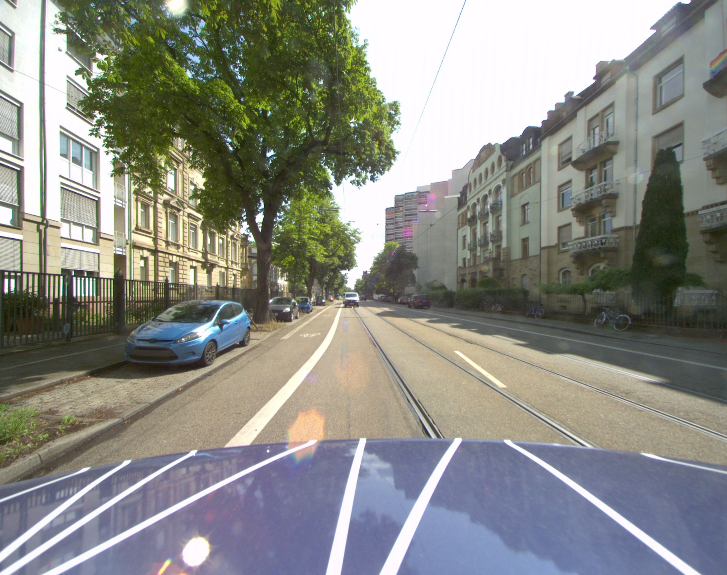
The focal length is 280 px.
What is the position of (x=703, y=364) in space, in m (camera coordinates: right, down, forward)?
(8.42, 1.92, 6.90)

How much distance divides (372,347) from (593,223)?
21.3 m

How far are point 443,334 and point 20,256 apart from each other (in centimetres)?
1835

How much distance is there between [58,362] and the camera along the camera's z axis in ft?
21.1

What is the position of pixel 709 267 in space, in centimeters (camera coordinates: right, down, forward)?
(1692, -95, 1382)

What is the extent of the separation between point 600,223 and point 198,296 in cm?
2648

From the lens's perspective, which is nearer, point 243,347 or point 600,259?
point 243,347

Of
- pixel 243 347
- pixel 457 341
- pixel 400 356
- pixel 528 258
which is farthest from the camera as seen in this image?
pixel 528 258

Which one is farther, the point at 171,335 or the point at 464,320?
the point at 464,320

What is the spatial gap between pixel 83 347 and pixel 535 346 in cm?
1390

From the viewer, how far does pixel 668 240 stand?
36.8ft

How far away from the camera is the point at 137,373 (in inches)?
240

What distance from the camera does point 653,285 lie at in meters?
11.5

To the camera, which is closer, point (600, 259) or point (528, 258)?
point (600, 259)

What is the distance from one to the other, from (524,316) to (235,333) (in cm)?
1823

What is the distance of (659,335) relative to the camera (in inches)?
422

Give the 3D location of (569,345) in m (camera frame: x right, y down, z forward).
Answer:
(6.89, 1.96, 9.33)

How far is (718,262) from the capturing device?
43.7ft

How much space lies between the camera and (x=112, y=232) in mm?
16924

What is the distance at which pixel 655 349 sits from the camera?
890 cm

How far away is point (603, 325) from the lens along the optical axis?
12.6 meters

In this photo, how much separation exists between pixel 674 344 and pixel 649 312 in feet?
9.20

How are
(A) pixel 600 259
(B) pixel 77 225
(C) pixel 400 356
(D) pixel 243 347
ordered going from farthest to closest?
(A) pixel 600 259 > (B) pixel 77 225 > (D) pixel 243 347 > (C) pixel 400 356
